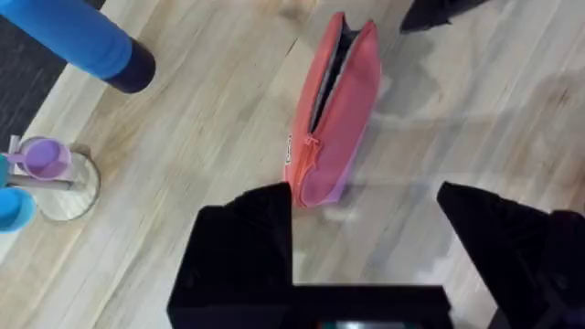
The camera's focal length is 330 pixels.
### Tell me: the spot at [398, 33] or the bag, which is nearer the camera? It may not be in the frame, in which case answer 'none'.
The bag

### distance from camera to the spot at [121, 91]? No need to be exact.
50 cm

